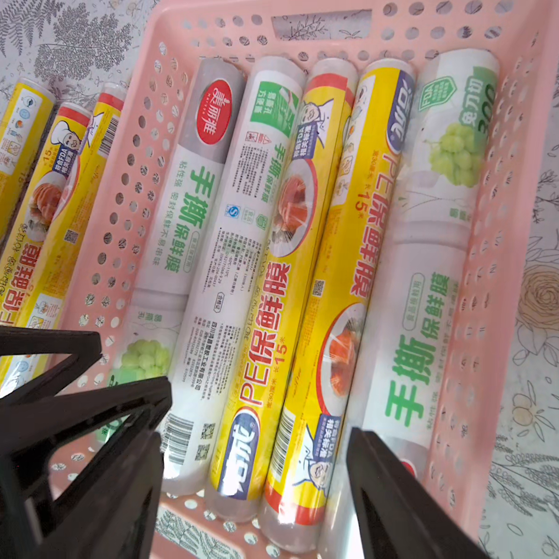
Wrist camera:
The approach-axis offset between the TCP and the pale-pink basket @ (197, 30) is 0.235m.
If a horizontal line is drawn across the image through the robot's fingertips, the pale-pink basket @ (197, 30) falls above it.
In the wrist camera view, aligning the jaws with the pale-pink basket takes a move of 0.045m left and 0.138m up.
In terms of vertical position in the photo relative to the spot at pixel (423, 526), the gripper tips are further up.
